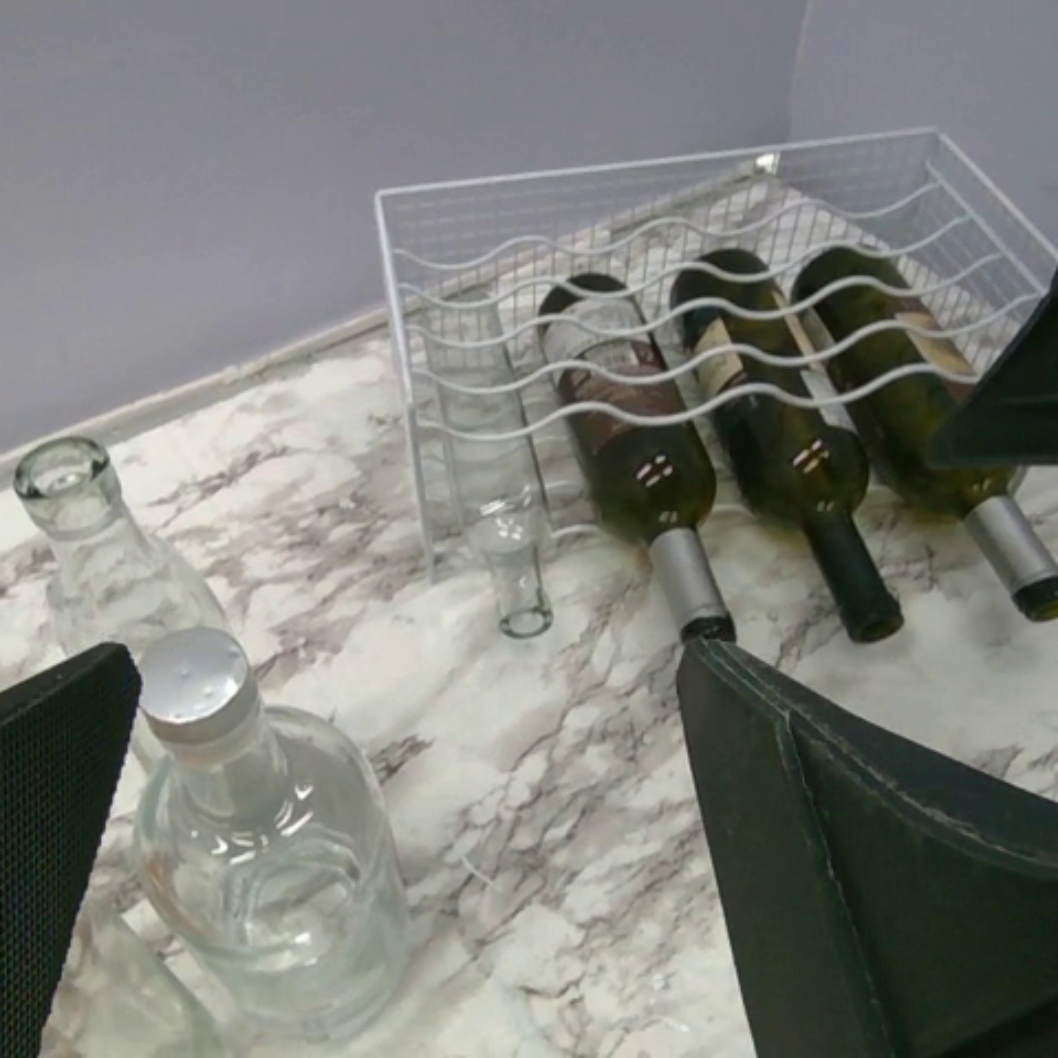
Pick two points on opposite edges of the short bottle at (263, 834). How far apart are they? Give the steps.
Physical span ≈ 8.8 cm
Endpoints: (139, 861), (383, 810)
Span in the image = √((383 - 139)² + (861 - 810)²) = 249 px
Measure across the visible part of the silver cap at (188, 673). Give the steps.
Physical span ≈ 3.3 cm
Endpoints: (175, 632), (210, 739)
Span in the image = √((210 - 175)² + (739 - 632)²) = 113 px
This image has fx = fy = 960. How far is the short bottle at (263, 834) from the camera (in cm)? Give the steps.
Depth = focal length · physical span / span in the image = 960 · 8.8 / 249 = 33.9 cm
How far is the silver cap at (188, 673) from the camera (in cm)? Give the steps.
Depth = focal length · physical span / span in the image = 960 · 3.3 / 113 = 28.0 cm
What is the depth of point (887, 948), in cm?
8.4
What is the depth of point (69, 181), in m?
0.584
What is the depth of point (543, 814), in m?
0.483
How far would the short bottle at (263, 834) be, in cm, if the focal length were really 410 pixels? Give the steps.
Depth = focal length · physical span / span in the image = 410 · 8.8 / 249 = 14.5 cm
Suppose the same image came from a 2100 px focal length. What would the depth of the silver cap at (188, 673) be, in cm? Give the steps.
Depth = focal length · physical span / span in the image = 2100 · 3.3 / 113 = 61.3 cm
